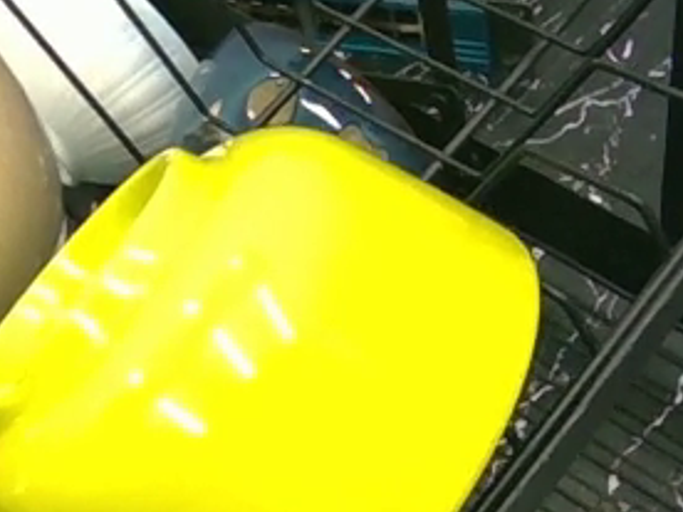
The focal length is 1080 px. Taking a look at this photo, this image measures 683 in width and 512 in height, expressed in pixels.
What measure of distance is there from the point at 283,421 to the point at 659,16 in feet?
1.47

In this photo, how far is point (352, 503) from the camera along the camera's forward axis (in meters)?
0.14

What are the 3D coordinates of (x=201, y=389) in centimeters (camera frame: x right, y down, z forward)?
(-1.9, 1.9, 14.8)

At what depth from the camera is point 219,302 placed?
0.498ft

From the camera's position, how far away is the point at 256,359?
149 millimetres

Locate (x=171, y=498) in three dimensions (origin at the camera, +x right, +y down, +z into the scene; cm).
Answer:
(-2.3, 3.3, 14.4)

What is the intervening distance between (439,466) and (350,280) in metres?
0.03

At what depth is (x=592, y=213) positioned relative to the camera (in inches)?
16.55

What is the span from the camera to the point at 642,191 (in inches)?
19.26

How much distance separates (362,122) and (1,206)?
0.659 ft

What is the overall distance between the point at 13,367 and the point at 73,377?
13 mm

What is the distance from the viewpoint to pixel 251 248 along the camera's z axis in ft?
0.51

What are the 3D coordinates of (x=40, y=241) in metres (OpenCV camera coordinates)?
(-0.061, -0.003, 0.219)

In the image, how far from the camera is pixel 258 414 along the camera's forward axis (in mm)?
147

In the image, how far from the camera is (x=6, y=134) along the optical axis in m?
0.22

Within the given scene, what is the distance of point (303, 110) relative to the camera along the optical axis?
1.312 feet
